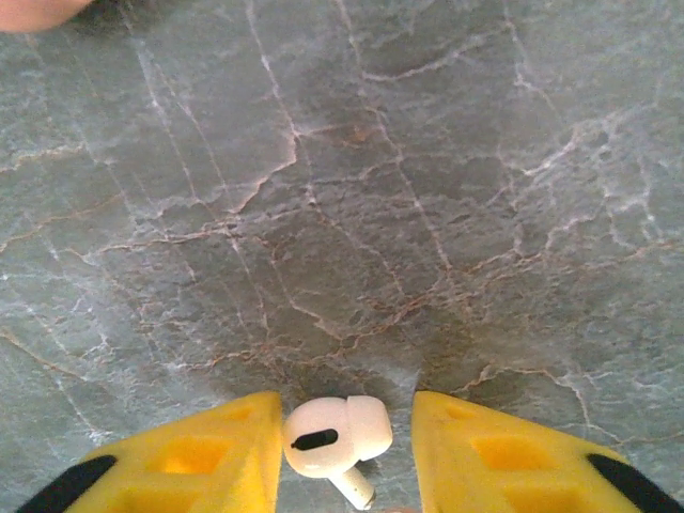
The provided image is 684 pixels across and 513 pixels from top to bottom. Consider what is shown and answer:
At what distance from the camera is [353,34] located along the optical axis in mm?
64

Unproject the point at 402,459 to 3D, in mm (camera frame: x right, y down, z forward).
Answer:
(13, 49, 98)

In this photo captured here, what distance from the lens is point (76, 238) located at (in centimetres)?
8.8

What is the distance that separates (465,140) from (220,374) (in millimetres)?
73

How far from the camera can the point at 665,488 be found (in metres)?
0.090

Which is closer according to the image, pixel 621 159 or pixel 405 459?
pixel 621 159

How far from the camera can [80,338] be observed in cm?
9.9

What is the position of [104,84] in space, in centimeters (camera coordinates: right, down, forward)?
(-4.3, -3.0, 7.3)

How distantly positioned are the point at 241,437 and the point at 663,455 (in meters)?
0.086

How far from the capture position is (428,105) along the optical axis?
0.218 feet

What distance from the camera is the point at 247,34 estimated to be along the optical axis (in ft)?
0.218

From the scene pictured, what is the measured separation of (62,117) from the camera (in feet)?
0.253

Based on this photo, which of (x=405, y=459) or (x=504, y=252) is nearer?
(x=504, y=252)

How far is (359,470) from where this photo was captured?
4.03 inches

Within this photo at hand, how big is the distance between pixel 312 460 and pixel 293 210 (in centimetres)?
5.1

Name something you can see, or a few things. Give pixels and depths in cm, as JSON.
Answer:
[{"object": "white earbud", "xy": [326, 436], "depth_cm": 8.6}]

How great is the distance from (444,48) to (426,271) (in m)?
0.038

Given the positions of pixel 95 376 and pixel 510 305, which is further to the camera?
pixel 95 376
